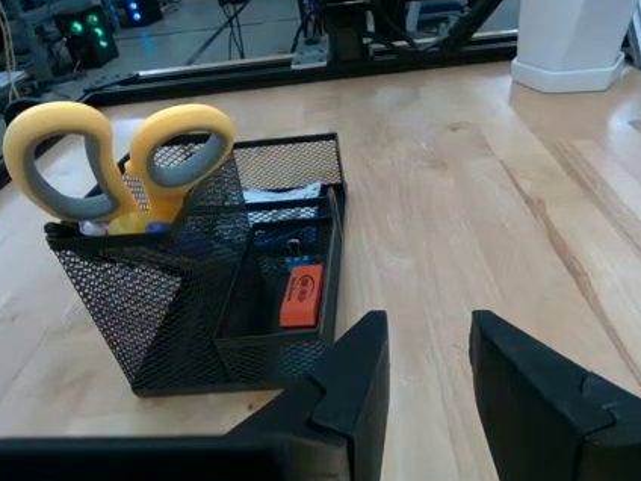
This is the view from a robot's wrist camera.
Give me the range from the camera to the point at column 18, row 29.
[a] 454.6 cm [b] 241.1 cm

[a] 454.6 cm

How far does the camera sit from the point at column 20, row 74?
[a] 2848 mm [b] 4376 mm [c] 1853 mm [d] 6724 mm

[b] 4376 mm

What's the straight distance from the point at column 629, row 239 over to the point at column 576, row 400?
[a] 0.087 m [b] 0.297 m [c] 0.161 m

[b] 0.297 m

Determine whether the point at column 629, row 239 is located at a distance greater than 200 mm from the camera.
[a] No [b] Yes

[b] Yes

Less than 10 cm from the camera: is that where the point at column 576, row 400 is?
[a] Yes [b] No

[a] Yes

